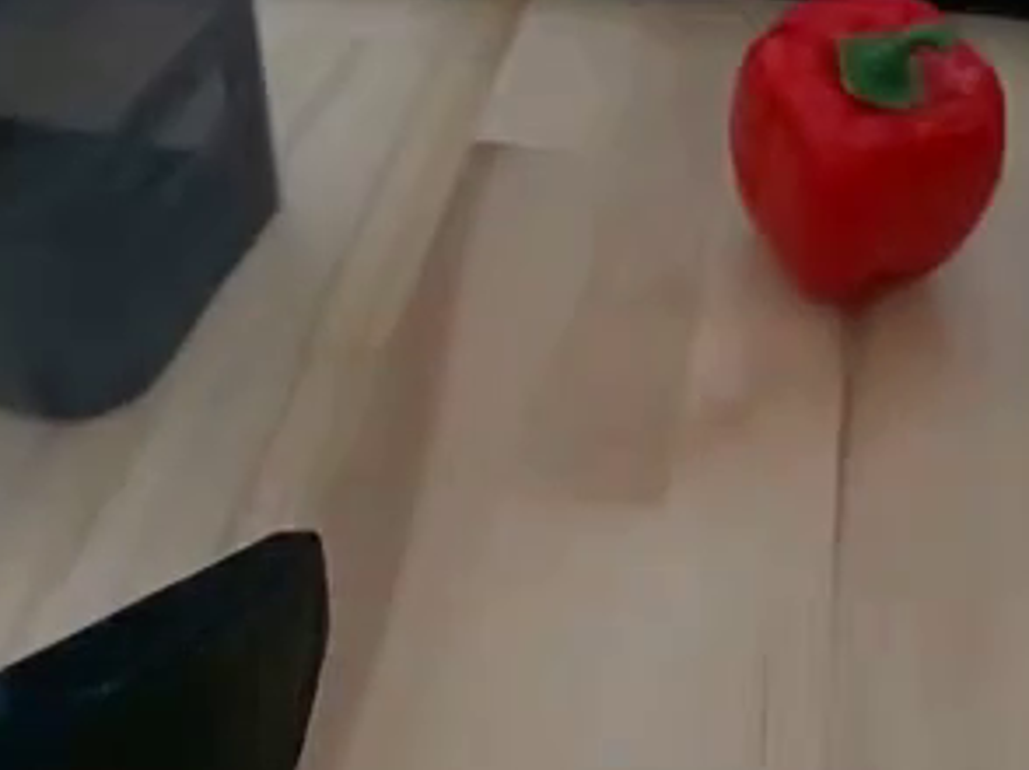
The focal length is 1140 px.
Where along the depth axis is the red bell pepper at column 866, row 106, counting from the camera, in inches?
It's roughly 12.2 in from the lens.
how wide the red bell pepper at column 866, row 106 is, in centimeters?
Roughly 8.4 cm.
